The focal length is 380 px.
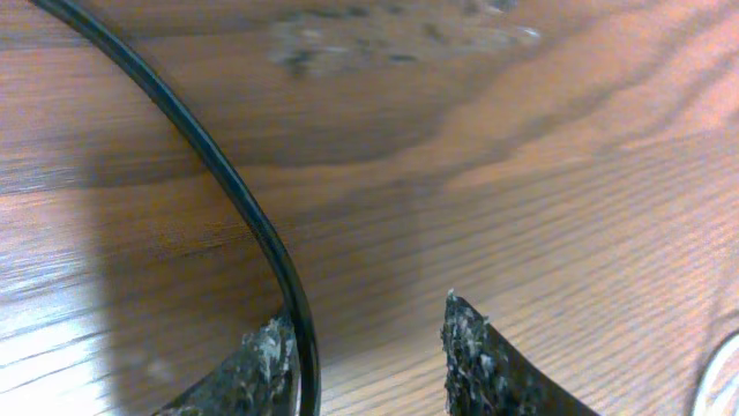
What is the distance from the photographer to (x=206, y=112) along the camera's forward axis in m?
0.086

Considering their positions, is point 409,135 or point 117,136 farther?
point 409,135

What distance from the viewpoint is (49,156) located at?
7.6 cm

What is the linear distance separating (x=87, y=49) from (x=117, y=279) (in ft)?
0.160

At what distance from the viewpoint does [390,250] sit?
4.17 inches

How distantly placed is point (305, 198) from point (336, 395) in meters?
0.056

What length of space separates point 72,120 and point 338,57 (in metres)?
0.061

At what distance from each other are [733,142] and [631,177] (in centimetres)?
6.6

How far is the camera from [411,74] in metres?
0.103

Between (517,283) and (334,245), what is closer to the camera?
(334,245)

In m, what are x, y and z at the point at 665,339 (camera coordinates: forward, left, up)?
(0.157, -0.126, -0.056)

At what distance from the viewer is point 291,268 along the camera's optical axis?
0.096 m

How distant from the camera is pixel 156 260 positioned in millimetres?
85

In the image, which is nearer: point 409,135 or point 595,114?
point 409,135

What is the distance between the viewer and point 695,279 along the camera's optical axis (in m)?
0.161

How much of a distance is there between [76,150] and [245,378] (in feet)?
0.194

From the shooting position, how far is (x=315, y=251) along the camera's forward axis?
98 mm

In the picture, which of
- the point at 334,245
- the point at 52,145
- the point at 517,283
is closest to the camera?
the point at 52,145

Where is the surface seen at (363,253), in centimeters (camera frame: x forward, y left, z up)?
(10.3, 0.1, -1.3)

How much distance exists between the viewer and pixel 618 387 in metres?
0.148

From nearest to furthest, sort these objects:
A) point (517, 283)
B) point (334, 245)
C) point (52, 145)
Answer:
point (52, 145), point (334, 245), point (517, 283)

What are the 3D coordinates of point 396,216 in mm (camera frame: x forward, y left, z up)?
(106, -9, -3)
